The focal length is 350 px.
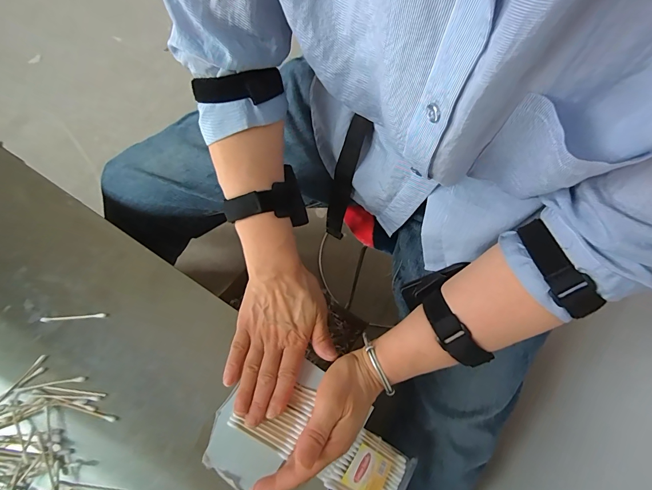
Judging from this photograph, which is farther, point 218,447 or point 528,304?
point 218,447

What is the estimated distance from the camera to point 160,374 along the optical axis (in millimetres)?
391

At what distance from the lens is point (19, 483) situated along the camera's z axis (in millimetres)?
342

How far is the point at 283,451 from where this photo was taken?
1.167 ft

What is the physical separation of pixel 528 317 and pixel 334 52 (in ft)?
0.834

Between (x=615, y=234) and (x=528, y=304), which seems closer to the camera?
(x=615, y=234)

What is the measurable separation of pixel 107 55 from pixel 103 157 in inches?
16.25

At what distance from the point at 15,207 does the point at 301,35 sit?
45.4 cm

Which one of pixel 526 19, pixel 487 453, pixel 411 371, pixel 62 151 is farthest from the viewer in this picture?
pixel 62 151

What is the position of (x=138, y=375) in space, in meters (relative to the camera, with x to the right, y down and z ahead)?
(-0.206, 0.144, 0.388)

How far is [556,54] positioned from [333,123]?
24.0cm

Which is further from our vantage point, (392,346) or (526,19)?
(392,346)

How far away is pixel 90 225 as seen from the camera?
45.1cm

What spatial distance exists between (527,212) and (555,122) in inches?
5.96

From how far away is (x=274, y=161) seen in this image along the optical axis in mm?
350

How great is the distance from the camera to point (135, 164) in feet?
1.539

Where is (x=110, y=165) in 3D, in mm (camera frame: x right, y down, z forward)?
(-293, -108, 479)

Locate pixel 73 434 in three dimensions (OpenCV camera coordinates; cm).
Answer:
(-25.9, 19.4, 36.1)

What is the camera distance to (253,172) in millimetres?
337

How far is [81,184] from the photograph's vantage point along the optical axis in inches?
40.78

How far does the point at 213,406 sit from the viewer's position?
14.78 inches

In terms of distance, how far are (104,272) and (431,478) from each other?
471 mm

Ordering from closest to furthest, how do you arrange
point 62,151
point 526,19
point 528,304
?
1. point 526,19
2. point 528,304
3. point 62,151
